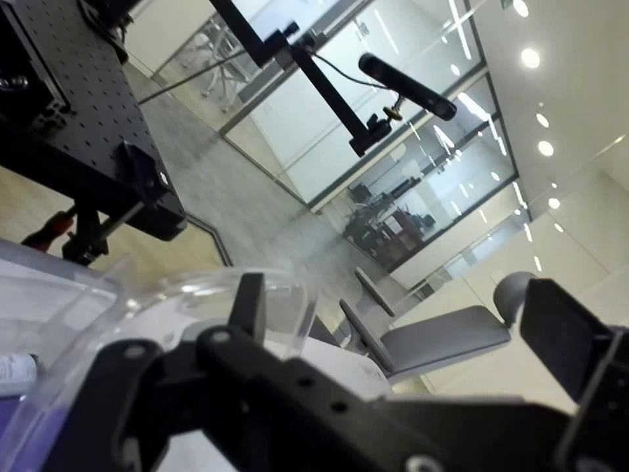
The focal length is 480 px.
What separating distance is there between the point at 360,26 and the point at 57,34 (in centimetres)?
417.4

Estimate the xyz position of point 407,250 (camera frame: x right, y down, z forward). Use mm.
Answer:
(1100, 174, 5690)

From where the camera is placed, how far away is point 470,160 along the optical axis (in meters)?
5.390

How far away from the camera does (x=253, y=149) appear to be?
15.603 ft

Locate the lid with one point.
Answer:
[187, 308]

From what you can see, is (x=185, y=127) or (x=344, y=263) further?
(x=344, y=263)

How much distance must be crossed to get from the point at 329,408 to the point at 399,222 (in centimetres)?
556.3

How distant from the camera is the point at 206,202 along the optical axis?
9.638 ft

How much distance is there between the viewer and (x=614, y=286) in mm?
3847

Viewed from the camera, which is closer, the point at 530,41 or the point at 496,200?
the point at 530,41

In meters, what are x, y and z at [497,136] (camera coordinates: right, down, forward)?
(2.005, -1.089, 5.310)

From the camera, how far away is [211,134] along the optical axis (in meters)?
4.158

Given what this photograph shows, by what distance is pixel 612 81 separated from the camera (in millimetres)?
3363

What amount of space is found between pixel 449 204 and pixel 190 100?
10.118 ft

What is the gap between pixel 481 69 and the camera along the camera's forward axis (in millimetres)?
4713

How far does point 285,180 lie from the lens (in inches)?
199.83

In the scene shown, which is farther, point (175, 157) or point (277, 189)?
point (277, 189)

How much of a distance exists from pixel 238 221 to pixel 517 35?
2.830m
